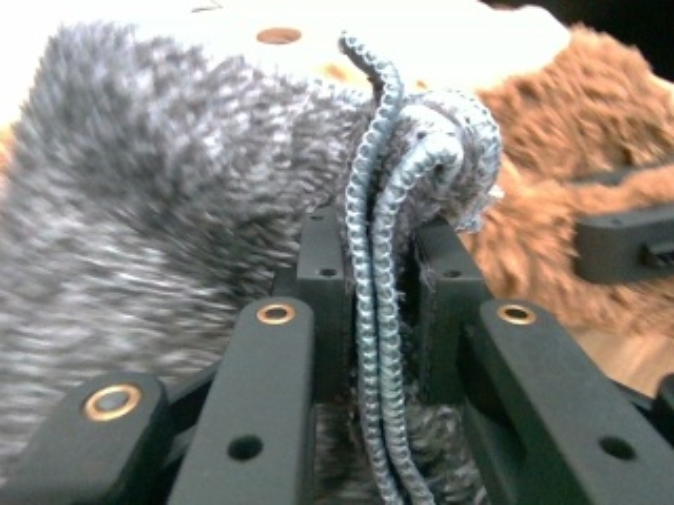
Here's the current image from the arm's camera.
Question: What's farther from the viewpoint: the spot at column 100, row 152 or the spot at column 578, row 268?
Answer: The spot at column 578, row 268, it's more distant.

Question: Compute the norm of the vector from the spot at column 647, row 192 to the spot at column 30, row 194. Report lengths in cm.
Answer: Around 19.0 cm, point to point.

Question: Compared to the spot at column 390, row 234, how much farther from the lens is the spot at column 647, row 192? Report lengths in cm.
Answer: Just about 5.8 cm.

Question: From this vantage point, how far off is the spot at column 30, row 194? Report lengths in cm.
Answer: The spot at column 30, row 194 sits about 13.1 cm away.

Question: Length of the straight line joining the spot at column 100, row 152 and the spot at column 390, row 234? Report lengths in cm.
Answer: 9.0 cm

